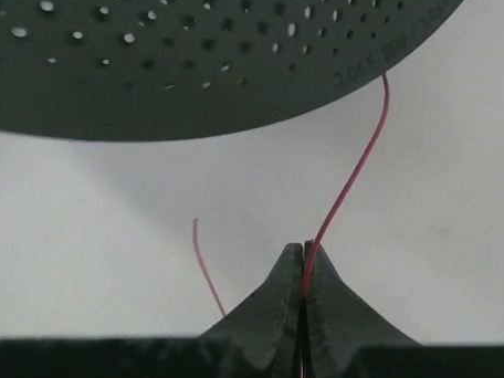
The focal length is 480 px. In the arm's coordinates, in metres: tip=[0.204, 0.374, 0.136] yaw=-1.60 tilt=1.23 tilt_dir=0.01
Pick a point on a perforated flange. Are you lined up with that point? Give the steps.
Perforated flange: at (126, 24)
Going straight down, the gripper lands at: (331, 302)
Error right in the image ≈ -0.039 m
Error up in the image ≈ 0.049 m
Image right, in the arm's axes = (cos(yaw), sin(yaw)) = (cos(-1.60), sin(-1.60)) = (-0.029, -1.000)
Image up, in the arm's axes = (-sin(yaw), cos(yaw)) = (1.000, -0.029)
Move = error right × image right + error up × image up = -0.039 × (-0.029, -1.000) + 0.049 × (1.000, -0.029) = (0.050, 0.038) m
New position = tip + move = (0.204, 0.374) + (0.050, 0.038) = (0.254, 0.412) m
Distance to move = √(0.050² + 0.038²) = 0.063 m
Lined up (within 0.02 m)? 0.063 ≥ 0.02, so no
